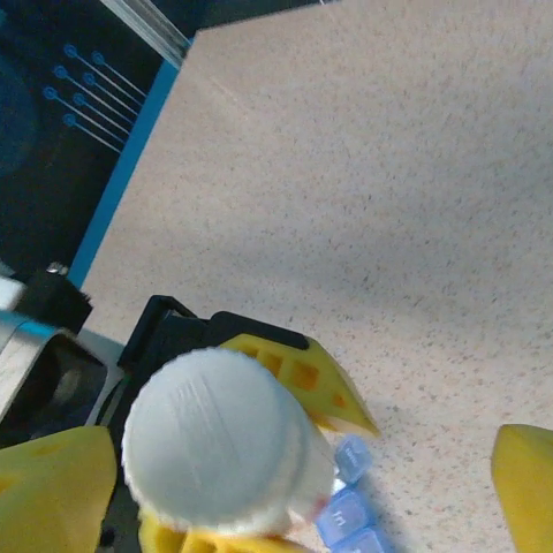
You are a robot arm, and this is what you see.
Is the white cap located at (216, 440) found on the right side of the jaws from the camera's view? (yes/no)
No

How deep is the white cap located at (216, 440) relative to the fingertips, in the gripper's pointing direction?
Approx. 1.0 centimetres.

